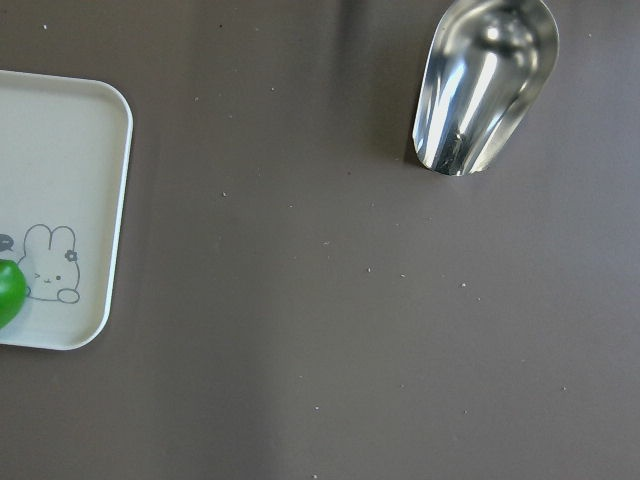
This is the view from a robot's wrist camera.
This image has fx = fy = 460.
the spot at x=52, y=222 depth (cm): 39
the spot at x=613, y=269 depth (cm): 40
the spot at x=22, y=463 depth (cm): 39
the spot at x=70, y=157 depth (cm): 39
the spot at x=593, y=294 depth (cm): 40
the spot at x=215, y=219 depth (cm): 40
